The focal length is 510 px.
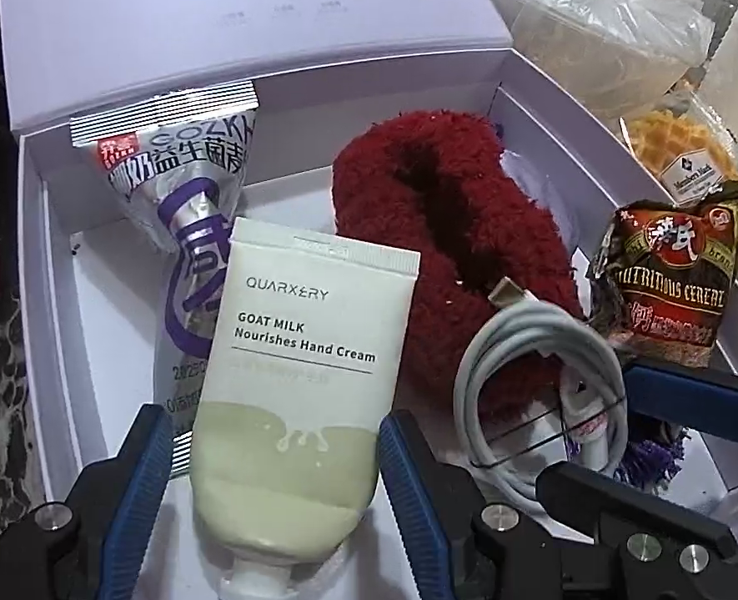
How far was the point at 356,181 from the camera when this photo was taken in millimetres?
163

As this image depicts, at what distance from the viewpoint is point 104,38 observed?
0.152 metres

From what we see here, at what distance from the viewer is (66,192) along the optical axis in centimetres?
16.2

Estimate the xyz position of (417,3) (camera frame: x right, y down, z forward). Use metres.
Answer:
(0.027, -0.131, 0.202)

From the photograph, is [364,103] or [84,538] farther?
[364,103]

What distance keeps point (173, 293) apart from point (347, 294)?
0.049 meters

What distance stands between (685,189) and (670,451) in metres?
0.124

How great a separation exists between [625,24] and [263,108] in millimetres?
177

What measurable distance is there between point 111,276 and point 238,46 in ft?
0.328

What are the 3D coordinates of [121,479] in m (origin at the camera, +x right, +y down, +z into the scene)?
(-0.045, 0.034, 0.083)

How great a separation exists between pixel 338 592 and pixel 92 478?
3.31 inches

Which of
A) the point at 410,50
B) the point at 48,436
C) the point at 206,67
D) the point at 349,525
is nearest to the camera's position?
the point at 48,436

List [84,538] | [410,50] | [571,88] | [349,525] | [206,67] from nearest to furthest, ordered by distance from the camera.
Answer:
[84,538] < [349,525] < [206,67] < [410,50] < [571,88]

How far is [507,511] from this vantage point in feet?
0.276

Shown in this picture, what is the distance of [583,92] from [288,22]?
14.4cm

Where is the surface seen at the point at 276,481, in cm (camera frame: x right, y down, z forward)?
(-2.1, 4.5, 11.9)

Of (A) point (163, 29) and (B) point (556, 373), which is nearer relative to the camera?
(B) point (556, 373)

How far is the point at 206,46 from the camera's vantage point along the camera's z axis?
16.5cm

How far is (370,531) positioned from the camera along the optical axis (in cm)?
14.4

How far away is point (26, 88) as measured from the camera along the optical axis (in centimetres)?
14.0

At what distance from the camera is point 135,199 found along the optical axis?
13.9 centimetres

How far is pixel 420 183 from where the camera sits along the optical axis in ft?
0.516
